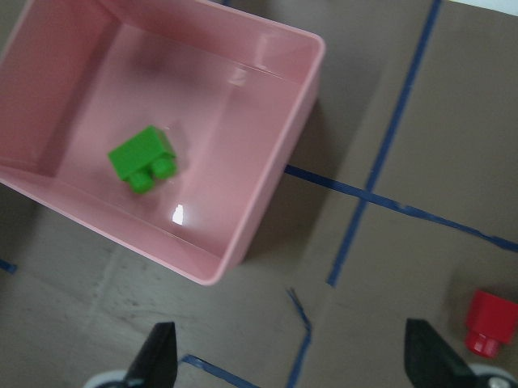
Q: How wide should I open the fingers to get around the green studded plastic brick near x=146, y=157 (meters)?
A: Looks like 0.068 m.
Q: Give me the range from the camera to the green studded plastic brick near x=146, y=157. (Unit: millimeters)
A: Around 419 mm.
